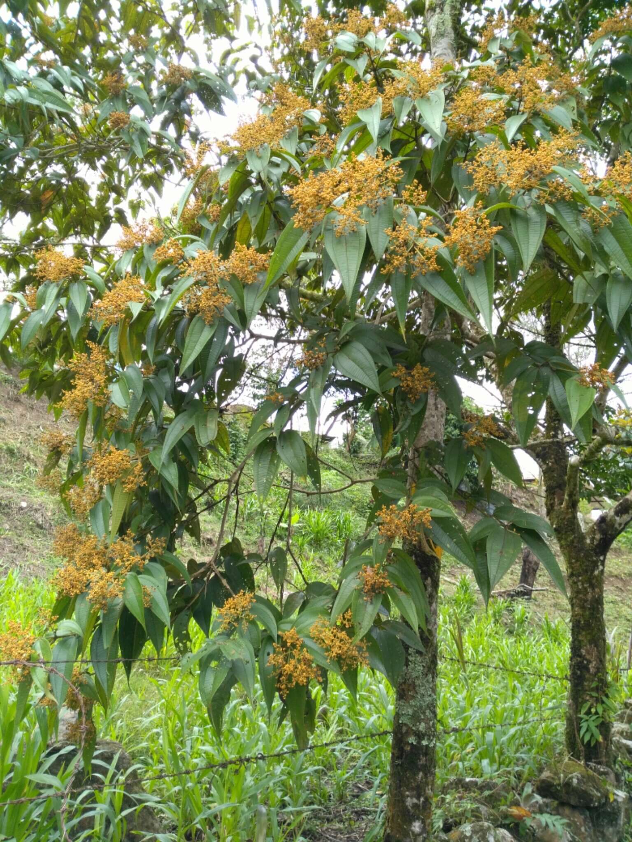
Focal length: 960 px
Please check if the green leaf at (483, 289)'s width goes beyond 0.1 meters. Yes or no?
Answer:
No.
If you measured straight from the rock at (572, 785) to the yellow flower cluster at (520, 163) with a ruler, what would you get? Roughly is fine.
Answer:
2.7 meters.
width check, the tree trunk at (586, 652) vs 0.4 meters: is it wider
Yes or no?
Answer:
No.
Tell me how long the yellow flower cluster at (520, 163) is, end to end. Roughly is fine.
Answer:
0.3 meters.
